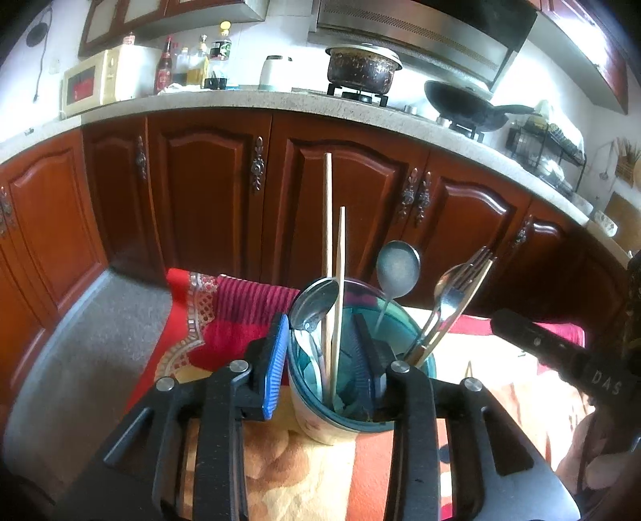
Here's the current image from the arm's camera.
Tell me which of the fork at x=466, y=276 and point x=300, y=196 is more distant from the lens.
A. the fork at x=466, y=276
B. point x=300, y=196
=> B
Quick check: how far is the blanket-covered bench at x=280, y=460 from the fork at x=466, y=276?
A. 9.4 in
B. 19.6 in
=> A
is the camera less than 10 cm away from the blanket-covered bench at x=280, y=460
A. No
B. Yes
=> A
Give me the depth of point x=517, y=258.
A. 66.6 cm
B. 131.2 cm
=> A
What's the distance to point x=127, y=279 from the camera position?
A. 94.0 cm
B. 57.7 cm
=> A
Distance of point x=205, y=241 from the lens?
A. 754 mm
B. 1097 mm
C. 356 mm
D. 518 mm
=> A
